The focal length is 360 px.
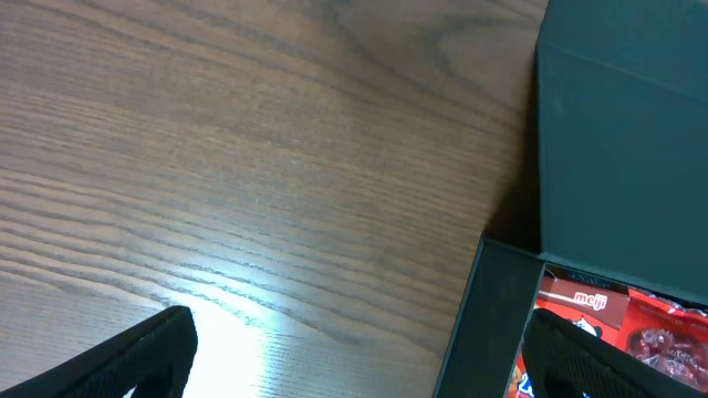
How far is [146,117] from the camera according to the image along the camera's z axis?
0.264 metres

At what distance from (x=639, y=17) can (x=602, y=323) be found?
0.838 ft

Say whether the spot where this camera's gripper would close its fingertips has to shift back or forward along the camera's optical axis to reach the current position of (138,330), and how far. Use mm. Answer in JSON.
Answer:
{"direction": "back", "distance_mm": 18}

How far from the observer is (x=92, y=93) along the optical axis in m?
0.259

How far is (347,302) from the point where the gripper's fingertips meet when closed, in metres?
0.200

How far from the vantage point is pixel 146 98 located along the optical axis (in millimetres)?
263

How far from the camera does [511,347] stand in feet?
0.743

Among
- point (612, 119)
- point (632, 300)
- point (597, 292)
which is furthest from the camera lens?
point (612, 119)

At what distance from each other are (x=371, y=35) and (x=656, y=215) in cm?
24.3

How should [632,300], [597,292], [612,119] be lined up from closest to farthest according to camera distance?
[597,292]
[632,300]
[612,119]

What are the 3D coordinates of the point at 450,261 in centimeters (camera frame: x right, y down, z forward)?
(7.7, 5.1, 29.5)

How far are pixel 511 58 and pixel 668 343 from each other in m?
0.242

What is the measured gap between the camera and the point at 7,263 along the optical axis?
0.261m

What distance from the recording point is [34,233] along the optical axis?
0.262 metres

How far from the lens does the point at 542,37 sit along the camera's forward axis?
291 mm

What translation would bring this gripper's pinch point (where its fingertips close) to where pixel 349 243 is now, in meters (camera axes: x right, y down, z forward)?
(-0.005, 0.001, 0.190)

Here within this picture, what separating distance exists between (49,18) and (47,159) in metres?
0.101

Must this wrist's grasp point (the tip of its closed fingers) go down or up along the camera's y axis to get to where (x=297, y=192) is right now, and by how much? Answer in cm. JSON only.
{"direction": "up", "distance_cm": 3.9}

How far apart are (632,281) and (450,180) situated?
5.33 inches

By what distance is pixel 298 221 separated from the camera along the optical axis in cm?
28.1

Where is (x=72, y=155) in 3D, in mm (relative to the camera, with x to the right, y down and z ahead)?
(-209, -32, 261)

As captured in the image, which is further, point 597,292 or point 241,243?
point 241,243

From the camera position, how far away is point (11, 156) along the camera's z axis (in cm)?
25.7

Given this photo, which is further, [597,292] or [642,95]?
[642,95]

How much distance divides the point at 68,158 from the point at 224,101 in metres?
0.121

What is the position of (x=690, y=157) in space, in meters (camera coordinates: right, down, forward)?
(0.264, -0.033, 0.281)

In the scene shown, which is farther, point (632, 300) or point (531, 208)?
point (531, 208)
